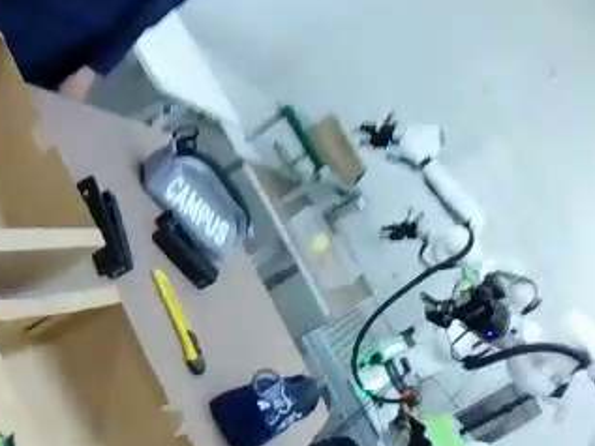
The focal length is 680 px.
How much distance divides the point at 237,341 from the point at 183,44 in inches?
43.64

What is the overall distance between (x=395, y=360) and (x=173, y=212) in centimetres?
141.2

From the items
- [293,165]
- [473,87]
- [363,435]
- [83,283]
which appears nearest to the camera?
[83,283]

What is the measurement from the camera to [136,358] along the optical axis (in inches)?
21.29

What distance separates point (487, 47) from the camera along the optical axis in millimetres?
3569

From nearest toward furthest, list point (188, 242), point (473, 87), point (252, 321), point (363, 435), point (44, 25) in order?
point (44, 25), point (188, 242), point (252, 321), point (363, 435), point (473, 87)

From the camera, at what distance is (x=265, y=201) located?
213.5 centimetres

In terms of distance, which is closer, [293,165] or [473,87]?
[293,165]

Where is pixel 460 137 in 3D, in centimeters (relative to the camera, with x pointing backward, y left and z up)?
(-359.9, -88.7, 46.0)

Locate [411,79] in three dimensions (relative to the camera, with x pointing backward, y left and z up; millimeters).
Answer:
(-3659, -639, 782)

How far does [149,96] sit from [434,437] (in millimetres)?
1554

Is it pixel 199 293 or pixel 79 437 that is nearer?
pixel 79 437

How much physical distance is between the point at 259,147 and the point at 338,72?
1443 mm

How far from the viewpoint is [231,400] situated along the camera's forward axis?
783 mm

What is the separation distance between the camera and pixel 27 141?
59.8 cm

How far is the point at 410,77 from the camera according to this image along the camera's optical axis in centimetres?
365.8

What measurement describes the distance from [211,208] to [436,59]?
2860 millimetres

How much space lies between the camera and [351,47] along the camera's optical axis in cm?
371.8

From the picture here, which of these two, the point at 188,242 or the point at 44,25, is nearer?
the point at 44,25

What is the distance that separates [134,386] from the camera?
0.544m

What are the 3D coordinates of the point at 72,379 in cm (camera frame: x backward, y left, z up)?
(-55.3, 19.2, -13.5)

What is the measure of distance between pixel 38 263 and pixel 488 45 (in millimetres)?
3458

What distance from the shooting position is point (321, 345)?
2.061m
